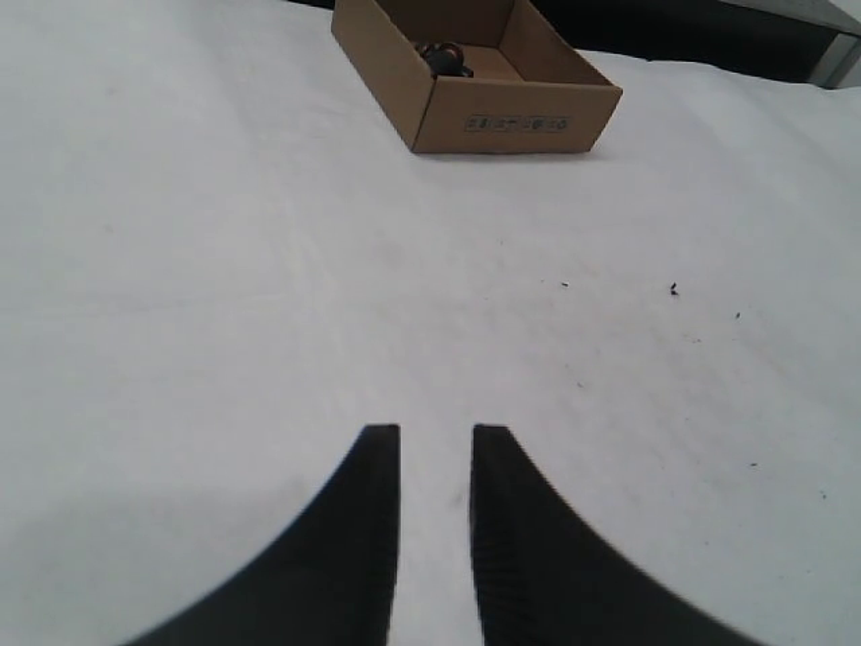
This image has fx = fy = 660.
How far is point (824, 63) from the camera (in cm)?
84.3
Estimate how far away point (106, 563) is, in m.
0.198
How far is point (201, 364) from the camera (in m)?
0.256
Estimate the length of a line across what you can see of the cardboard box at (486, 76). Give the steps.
Real span ≈ 16.8 cm
Endpoints: (361, 76), (603, 76)
Apparent span = 603 - 361 = 242 px
